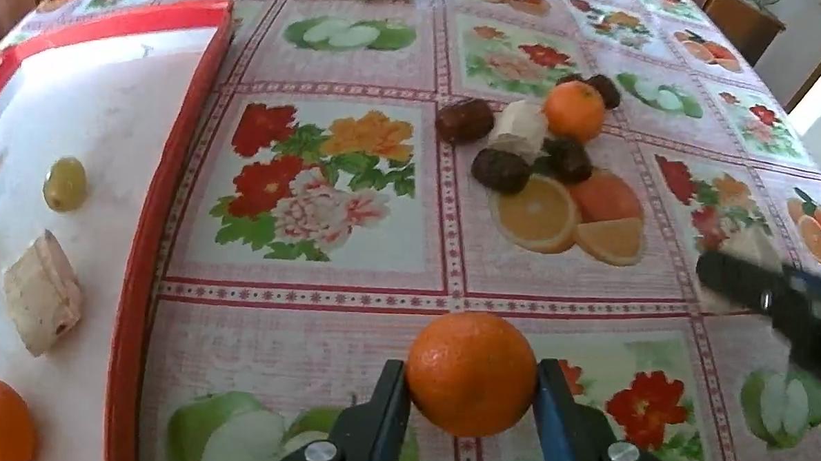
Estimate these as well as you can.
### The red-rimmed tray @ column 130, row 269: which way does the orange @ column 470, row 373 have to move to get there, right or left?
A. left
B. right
A. left

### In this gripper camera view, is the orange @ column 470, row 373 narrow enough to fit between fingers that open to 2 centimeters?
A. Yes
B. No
B. No

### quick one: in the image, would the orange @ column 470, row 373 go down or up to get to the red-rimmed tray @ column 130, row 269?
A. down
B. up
B. up

